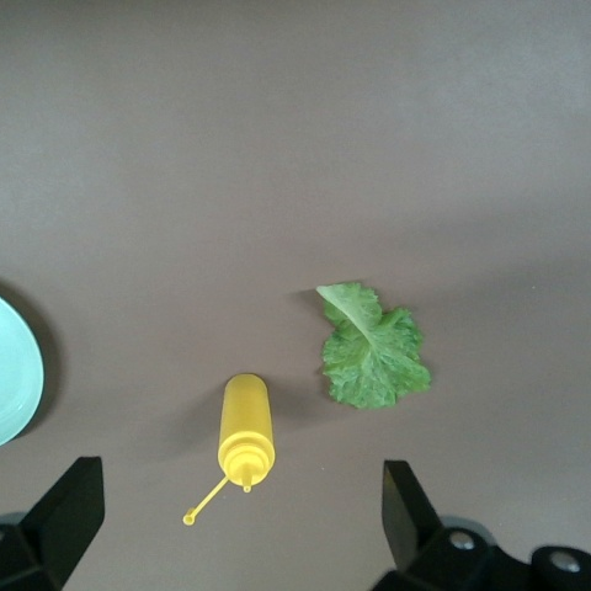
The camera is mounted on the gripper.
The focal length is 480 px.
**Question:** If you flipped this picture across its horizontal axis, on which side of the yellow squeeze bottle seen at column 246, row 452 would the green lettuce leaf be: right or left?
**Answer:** Right.

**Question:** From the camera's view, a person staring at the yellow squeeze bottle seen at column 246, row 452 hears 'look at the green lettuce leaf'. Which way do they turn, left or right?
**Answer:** Right.

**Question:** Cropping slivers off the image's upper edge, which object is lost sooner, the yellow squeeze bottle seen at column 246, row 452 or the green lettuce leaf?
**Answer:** The green lettuce leaf.

